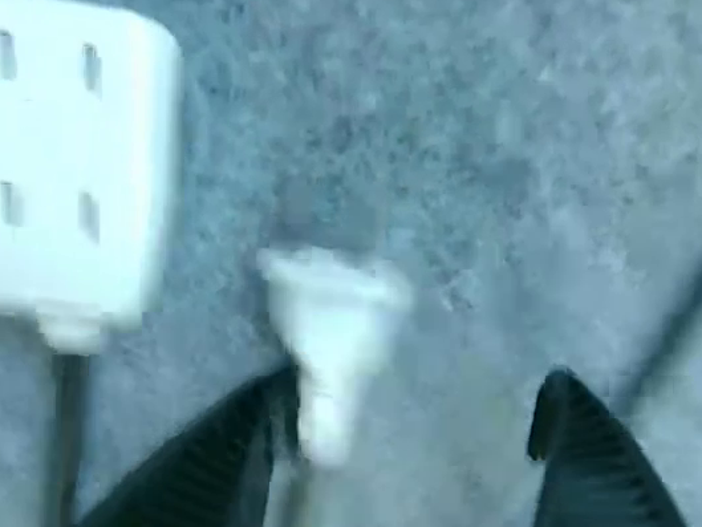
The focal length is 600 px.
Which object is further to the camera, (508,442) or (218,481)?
(508,442)

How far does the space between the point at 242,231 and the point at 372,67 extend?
0.119 feet

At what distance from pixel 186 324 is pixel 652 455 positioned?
97mm

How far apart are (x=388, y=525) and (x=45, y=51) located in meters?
0.105

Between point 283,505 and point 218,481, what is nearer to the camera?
point 218,481

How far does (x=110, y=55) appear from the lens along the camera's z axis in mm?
82

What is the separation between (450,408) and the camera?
11.7 cm

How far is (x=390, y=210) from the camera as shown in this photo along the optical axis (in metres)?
0.107

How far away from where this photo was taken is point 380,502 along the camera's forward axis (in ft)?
0.399

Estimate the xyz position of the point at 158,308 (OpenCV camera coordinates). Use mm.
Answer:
(-35, 8, 109)

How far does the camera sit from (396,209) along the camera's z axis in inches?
4.23

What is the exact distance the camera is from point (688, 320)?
0.116 metres

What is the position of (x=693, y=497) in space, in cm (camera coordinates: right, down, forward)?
(7.2, 4.9, 12.6)

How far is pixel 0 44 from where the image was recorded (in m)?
0.081

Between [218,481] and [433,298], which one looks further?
[433,298]

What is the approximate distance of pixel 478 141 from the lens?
4.15 inches

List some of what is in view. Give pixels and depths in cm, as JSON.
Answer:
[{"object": "white plug", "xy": [331, 329], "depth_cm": 10.9}, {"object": "outlet block", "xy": [61, 165], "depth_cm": 8.5}]

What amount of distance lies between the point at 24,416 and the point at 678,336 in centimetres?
12.6
